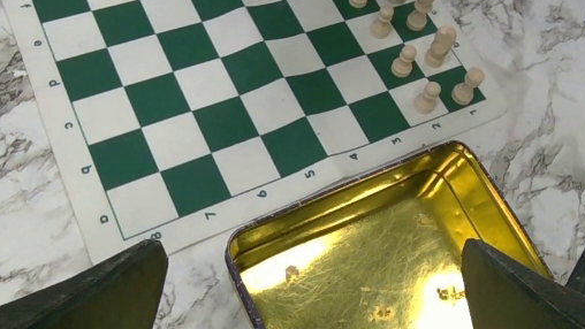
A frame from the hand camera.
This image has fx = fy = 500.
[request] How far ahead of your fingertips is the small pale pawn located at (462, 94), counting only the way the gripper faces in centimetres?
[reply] About 23.1 centimetres.
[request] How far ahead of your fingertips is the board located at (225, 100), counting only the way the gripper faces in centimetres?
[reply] About 20.6 centimetres.
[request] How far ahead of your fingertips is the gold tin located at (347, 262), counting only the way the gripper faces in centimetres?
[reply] About 9.4 centimetres.
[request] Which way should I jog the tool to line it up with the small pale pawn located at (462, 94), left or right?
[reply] Right!
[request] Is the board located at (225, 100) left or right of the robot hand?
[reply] That's left.
